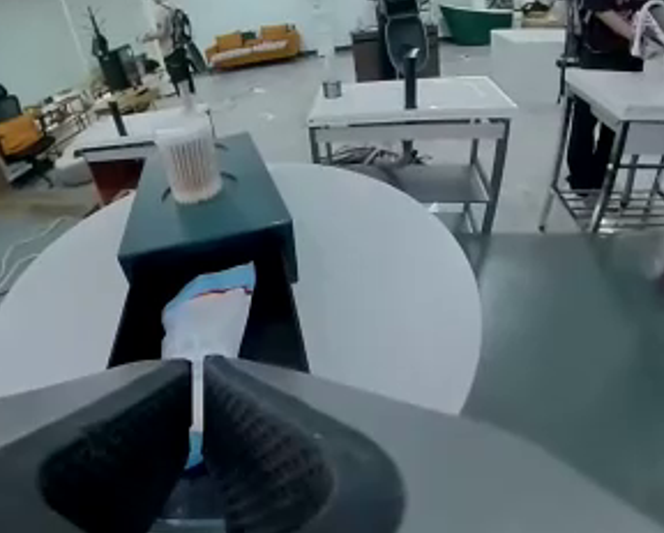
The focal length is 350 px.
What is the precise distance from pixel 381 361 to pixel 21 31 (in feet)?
16.291

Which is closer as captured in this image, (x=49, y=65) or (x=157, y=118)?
(x=157, y=118)

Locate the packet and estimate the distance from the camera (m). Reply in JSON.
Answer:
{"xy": [208, 312], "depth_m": 0.264}

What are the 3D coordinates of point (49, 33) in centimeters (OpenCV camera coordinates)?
(-342.1, -293.8, 282.7)

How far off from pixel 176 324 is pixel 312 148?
3.766 ft

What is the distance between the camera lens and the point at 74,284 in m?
0.337

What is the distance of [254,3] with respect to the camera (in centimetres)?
493.0

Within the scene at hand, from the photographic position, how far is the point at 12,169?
2.615 metres

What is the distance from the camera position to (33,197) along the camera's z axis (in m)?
2.239

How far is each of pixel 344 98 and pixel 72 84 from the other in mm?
4508

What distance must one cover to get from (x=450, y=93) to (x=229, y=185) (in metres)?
1.207

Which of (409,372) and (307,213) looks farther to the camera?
(307,213)

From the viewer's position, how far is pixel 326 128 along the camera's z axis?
121.6 centimetres

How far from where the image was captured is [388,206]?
44.0cm

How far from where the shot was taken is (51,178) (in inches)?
109.26

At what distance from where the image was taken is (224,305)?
0.267 metres

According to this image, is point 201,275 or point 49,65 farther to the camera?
point 49,65

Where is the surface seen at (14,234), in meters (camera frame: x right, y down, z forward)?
(-2.154, -0.127, 1.787)
